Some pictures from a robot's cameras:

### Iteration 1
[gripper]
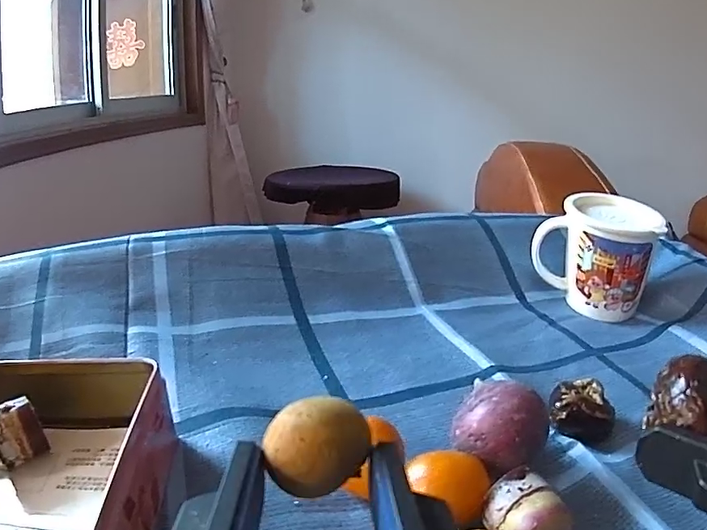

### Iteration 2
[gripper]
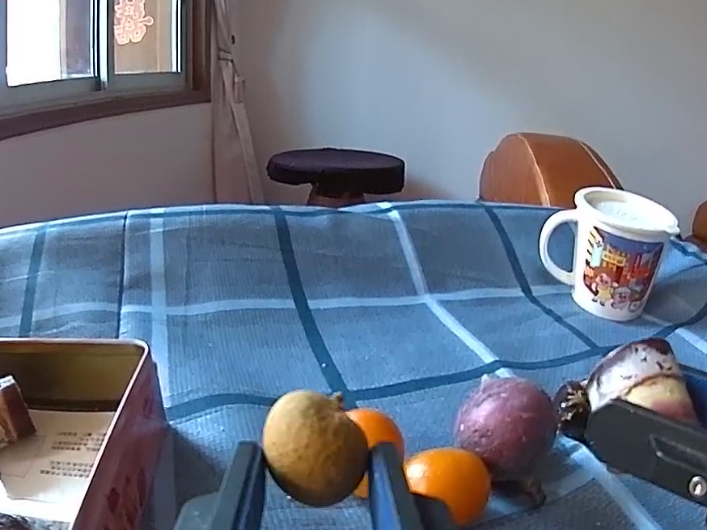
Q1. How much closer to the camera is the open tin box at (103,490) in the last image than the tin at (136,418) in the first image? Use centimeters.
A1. 4.3 centimeters

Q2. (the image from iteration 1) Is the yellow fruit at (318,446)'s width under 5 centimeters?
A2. yep

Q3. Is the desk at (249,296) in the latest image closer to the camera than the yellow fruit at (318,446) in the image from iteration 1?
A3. nope

